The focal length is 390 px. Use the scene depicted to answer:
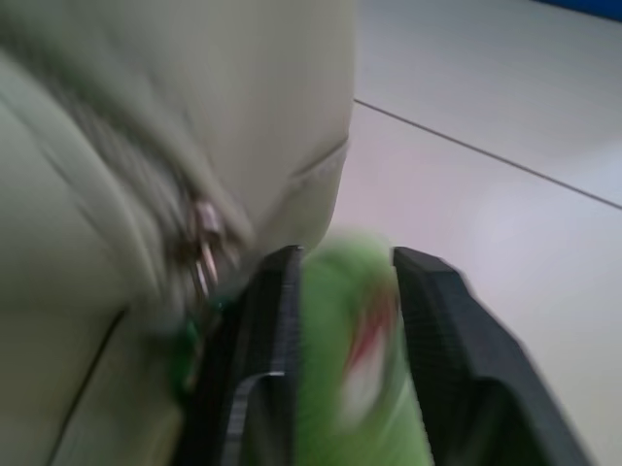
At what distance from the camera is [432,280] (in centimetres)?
7.6

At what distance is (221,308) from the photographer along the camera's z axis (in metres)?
0.072

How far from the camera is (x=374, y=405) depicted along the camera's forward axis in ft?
0.283

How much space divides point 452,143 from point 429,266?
138mm

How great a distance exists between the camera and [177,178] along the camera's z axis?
7.0 cm

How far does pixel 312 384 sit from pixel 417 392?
0.022 meters

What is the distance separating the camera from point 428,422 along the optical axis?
0.069 m

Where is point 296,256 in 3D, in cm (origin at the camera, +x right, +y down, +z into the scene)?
(-0.2, 0.5, 7.7)

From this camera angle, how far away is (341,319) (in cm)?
9.0

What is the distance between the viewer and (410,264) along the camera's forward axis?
8.4 cm

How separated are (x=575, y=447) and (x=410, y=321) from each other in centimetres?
3.2

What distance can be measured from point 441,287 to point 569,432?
29 millimetres

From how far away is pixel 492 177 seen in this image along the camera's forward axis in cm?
18.8

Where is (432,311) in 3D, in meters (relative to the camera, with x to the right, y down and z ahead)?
(0.023, 0.014, 0.070)
